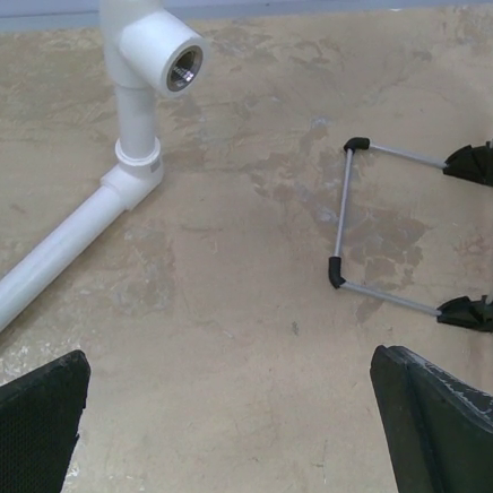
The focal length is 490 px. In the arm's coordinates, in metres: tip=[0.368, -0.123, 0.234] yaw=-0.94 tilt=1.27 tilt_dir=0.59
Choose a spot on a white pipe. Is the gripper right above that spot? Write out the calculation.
White pipe: pixel (156, 50)
Going straight down, the gripper lands at: (210, 436)
Gap right in the picture ≈ -0.044 m
Gap up in the picture ≈ 0.169 m
Picture right, in the arm's axes = (cos(yaw), sin(yaw)) = (cos(-0.94), sin(-0.94)) = (0.590, -0.808)
Picture up, in the arm's axes = (-sin(yaw), cos(yaw)) = (0.808, 0.590)
Move = gap right × picture right + gap up × picture up = -0.044 × (0.590, -0.808) + 0.169 × (0.808, 0.590) = (0.111, 0.135) m
Target = tip + move = (0.368, -0.123) + (0.111, 0.135) = (0.479, 0.012) m
Length of the move = √(0.111² + 0.135²) = 0.175 m
Lined up (within 0.02 m)? 0.175 ≥ 0.02, so no
